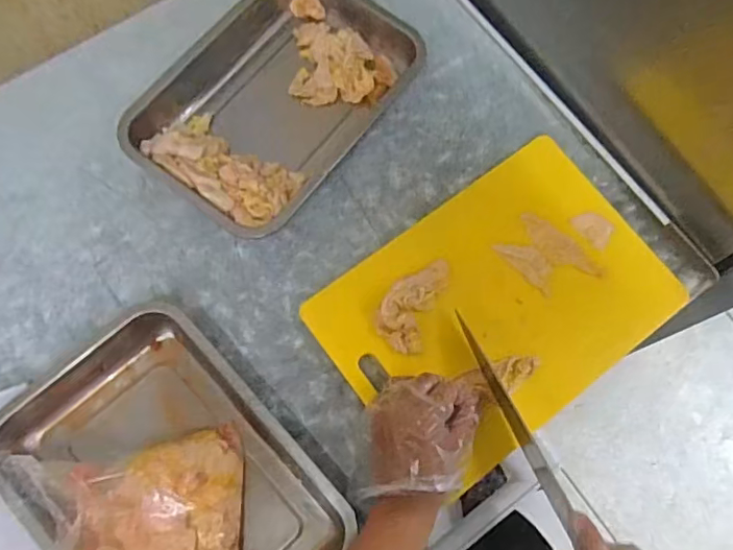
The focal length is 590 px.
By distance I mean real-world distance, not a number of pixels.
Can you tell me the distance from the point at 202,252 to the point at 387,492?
0.327 meters

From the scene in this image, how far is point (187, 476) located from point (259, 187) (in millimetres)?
294

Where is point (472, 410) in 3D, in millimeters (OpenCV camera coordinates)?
(102, 129, 554)

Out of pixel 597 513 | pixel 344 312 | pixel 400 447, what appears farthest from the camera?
pixel 597 513

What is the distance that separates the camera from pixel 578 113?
69.0 centimetres

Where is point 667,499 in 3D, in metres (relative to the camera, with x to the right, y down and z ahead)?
(0.715, 0.532, 1.332)

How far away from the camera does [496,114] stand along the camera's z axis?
69.6 cm

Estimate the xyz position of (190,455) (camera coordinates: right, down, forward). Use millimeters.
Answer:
(-156, 162, 542)

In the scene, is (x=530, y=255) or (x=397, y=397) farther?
(x=530, y=255)

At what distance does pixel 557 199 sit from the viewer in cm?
63.5

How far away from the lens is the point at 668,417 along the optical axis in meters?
1.368

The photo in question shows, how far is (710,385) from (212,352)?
129.3 centimetres

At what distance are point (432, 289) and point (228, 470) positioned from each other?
0.857 feet

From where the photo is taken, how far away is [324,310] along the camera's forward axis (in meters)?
0.610

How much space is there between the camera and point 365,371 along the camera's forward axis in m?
0.600

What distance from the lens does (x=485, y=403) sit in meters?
0.579

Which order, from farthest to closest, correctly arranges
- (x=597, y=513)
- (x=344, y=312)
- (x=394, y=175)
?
(x=597, y=513) → (x=394, y=175) → (x=344, y=312)

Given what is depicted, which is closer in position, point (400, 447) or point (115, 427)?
point (400, 447)

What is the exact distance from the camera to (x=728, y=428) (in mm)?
1353

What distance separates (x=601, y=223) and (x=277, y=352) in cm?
37.3

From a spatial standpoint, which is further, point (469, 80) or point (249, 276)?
point (469, 80)

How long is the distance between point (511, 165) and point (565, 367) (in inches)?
9.13

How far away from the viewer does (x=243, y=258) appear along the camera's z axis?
2.140ft
